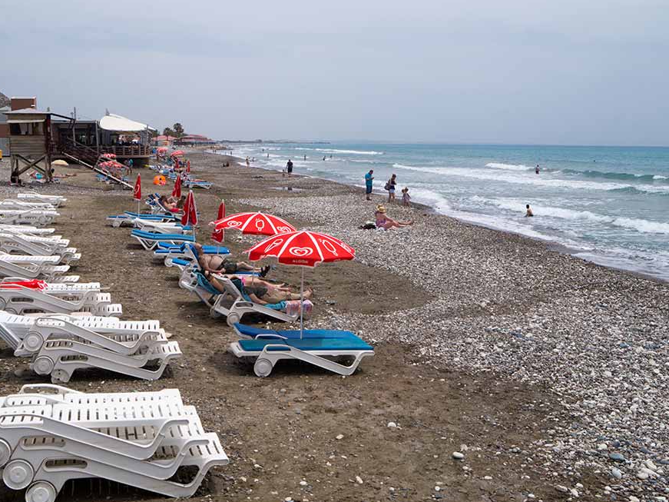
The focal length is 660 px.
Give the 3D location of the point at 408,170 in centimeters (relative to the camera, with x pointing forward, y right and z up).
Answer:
(7476, 829, 908)

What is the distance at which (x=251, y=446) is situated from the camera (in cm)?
617

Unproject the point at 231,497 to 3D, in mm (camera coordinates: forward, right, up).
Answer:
(5244, -818, -1957)

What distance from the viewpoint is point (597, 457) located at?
6288 mm

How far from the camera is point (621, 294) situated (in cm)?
1315

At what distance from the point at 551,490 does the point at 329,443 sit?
2.03 metres

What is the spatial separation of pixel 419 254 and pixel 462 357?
8449 mm

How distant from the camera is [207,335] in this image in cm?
967

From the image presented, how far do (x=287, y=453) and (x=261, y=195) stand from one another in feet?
94.9

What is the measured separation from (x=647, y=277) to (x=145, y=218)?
44.1 feet

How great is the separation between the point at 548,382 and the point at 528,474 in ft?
8.10

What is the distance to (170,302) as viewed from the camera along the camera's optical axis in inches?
447

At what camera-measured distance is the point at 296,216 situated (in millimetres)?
25813

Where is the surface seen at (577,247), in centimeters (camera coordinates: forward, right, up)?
(2097, 764, 10)

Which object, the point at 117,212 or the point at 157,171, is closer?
the point at 117,212

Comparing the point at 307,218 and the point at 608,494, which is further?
the point at 307,218

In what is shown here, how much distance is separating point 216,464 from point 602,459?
3596mm

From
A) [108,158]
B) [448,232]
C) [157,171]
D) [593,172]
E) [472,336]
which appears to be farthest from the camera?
[593,172]

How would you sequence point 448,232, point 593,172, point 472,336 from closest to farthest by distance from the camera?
1. point 472,336
2. point 448,232
3. point 593,172

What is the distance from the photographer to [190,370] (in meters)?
8.10

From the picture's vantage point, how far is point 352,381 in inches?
320

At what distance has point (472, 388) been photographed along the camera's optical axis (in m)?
8.00
